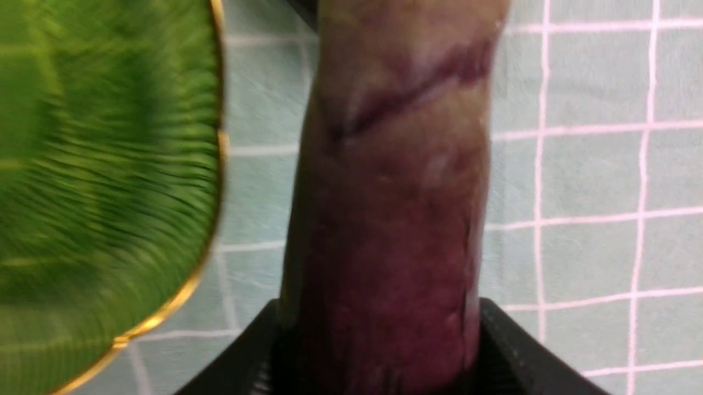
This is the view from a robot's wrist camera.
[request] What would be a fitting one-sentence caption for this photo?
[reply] A gripper holds a purple eggplant-like object above a pale cloth with a pink grid, beside a green dish with a gold rim.
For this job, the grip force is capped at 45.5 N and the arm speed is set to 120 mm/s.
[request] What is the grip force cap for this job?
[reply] The grip force is capped at 45.5 N.
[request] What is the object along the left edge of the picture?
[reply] A green, ridged dish with a gold rim
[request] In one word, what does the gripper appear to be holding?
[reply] Eggplant
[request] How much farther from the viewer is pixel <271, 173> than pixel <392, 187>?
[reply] 110 mm.
